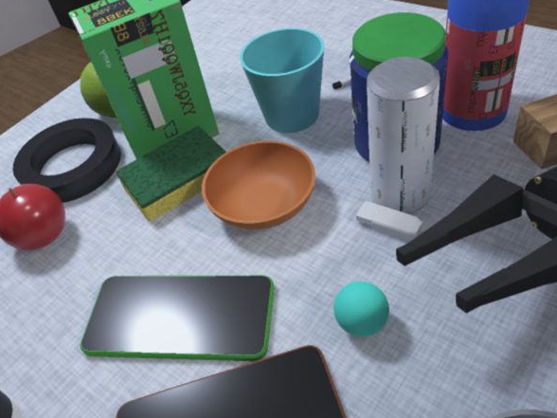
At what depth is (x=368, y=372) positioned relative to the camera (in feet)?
1.301

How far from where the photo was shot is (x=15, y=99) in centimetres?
227.8

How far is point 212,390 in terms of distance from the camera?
395 mm

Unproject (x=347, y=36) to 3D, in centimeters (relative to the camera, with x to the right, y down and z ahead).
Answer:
(8.9, -22.4, 69.9)

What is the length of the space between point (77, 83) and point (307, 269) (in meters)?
0.456

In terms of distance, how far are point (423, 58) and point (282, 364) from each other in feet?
0.868

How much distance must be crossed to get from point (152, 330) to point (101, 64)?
0.805 ft

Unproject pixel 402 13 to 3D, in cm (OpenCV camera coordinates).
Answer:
(11.0, -17.4, 48.1)

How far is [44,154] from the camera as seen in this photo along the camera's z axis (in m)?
0.613

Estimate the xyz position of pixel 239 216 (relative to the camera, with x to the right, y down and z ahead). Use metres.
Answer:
(-0.038, 0.007, 0.511)

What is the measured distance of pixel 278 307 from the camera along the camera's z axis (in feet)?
1.454

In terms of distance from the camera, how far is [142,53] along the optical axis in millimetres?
500

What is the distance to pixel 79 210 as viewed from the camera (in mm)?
555

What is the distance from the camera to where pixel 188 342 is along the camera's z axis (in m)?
0.424

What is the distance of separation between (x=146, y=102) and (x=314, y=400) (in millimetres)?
326

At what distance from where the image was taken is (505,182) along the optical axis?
0.384 meters

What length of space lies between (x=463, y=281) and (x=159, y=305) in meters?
0.248
